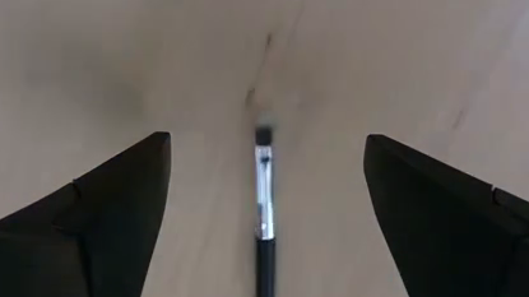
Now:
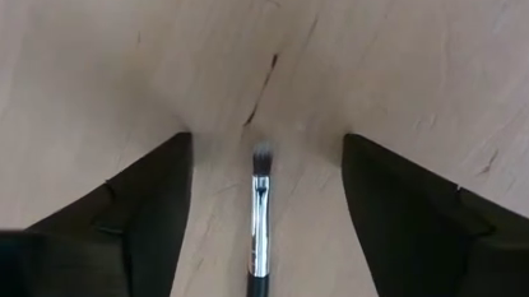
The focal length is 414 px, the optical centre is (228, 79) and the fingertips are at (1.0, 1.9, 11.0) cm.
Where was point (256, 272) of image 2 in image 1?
[264, 236]
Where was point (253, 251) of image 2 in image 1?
[259, 218]
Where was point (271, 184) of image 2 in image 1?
[274, 154]
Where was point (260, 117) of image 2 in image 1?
[260, 92]
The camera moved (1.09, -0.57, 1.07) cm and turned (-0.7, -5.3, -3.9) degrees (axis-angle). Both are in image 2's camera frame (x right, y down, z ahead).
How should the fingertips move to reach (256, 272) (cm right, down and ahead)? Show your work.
Same point in image 1: (264, 236)
Lens distortion: small
Corrected for the turn = (264, 236) rotated by (0.7, 5.3, 3.9) degrees = (292, 235)
Disparity in y = 235 - 272 = -37 px
Pixels from centre = 235 - 79 = 156 px
Depth = (focal length · move down - pixels from centre · move ahead) / disparity = (414 · (-0.57) - 156 · 1.07) / (-37) = (-235.98 - 166.92) / (-37) = -402.9 / (-37) = 10.9 cm
Right of the camera = (x - centre x) · depth / focal length = (256 - 228) · 10.9 / 414 = 0.7 cm
Down from the camera = (y - centre y) · depth / focal length = (272 - 79) · 10.9 / 414 = 5.1 cm
From the fingertips = (right, down, depth) - fingertips = (0.7, 5.1, 10.9) - (1.0, 1.9, 11.0) = (-0.3, 3.2, -0.1) cm
Between the fingers? no
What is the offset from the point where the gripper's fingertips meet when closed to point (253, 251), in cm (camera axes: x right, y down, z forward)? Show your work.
Same point in image 1: (259, 218)
Lens distortion: small
Corrected for the turn = (259, 218) rotated by (0.7, 5.3, 3.9) degrees = (288, 217)
Disparity in x = 288 - 253 = 35 px
Pixels from centre = 288 - 228 = 60 px
Depth = (focal length · move right - pixels from centre · move ahead) / disparity = (414 · 1.09 - 60 · 1.07) / 35 = (451.26 - 64.2) / 35 = 387.06 / 35 = 11.1 cm
Right of the camera = (x - centre x) · depth / focal length = (253 - 228) · 11.1 / 414 = 0.7 cm
Down from the camera = (y - centre y) · depth / focal length = (251 - 79) · 11.1 / 414 = 4.6 cm
From the fingertips = (right, down, depth) - fingertips = (0.7, 4.6, 11.1) - (1.0, 1.9, 11.0) = (-0.3, 2.7, 0.1) cm
Between the fingers? no
